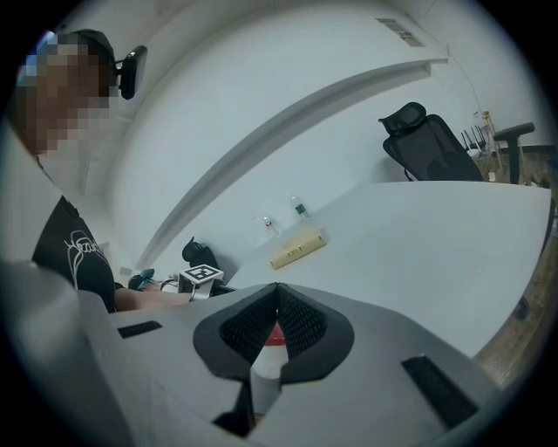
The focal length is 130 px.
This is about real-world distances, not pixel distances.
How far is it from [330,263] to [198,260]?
122.0cm

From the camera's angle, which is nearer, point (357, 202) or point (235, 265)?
point (357, 202)

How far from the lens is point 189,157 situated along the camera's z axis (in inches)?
35.15

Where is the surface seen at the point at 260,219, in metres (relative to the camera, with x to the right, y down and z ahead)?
(-0.150, -0.018, 1.063)

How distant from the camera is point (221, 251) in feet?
3.903

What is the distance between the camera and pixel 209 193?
3.537 ft

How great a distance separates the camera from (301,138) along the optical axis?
2.886ft

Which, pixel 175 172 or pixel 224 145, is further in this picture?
pixel 175 172

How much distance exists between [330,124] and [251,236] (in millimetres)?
1090

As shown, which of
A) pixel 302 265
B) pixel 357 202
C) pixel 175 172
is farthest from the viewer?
pixel 175 172

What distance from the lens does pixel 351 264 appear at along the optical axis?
0.263 m

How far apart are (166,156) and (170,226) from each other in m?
0.739

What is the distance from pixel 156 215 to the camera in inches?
42.39

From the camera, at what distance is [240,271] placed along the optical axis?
74.6 cm

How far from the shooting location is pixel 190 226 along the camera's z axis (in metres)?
1.187

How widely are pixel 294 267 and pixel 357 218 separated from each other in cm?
28.6

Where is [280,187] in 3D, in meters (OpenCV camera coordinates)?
(0.011, -0.261, 0.983)

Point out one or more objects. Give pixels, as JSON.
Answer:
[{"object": "black office chair", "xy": [432, 145]}]
